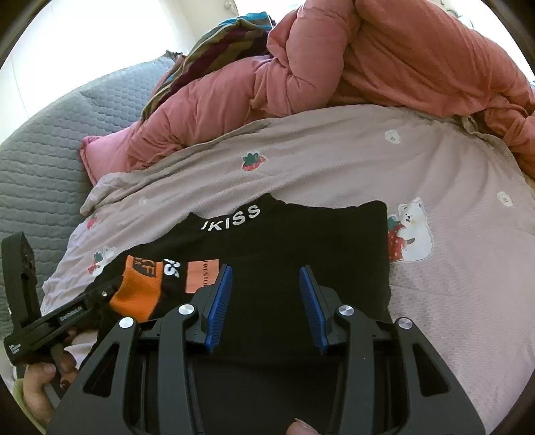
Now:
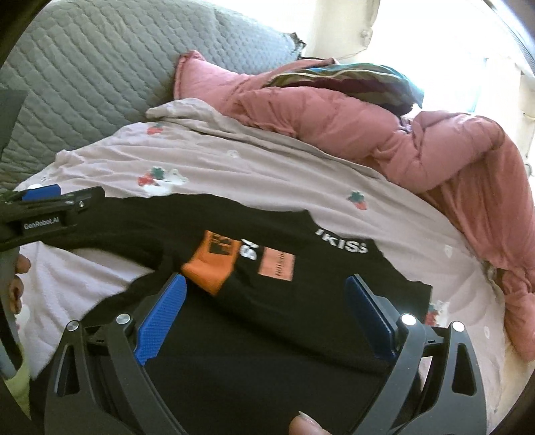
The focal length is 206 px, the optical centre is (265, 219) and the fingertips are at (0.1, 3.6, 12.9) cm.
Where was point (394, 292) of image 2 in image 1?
[321, 232]
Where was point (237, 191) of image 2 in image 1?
[144, 233]
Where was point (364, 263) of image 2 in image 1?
[264, 223]
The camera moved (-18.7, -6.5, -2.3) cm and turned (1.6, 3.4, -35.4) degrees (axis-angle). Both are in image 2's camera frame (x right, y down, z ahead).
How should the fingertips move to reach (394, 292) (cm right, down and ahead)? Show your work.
In image 1: (321, 232)
Lens distortion: too large to triangulate
Depth by eye: about 26.0 cm
Right of the camera: about 20.0 cm
Down from the camera: about 11.3 cm
From the fingertips = (right, down, depth) - fingertips = (20.0, 11.3, 26.0) - (0.1, 3.6, 12.9) = (19.9, 7.7, 13.1) cm
Between the fingers? no
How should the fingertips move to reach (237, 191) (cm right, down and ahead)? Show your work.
In image 1: (144, 233)
Lens distortion: too large to triangulate
Depth by eye: about 37.5 cm
Right of the camera = (x - centre x) * depth / focal length = (237 - 265) * 37.5 / 206 = -5.1 cm
Down from the camera = (y - centre y) * depth / focal length = (191 - 219) * 37.5 / 206 = -5.1 cm
From the fingertips = (right, down, depth) - fingertips = (-5.1, -5.1, 37.5) - (0.1, 3.6, 12.9) = (-5.2, -8.7, 24.6) cm
Between the fingers? no
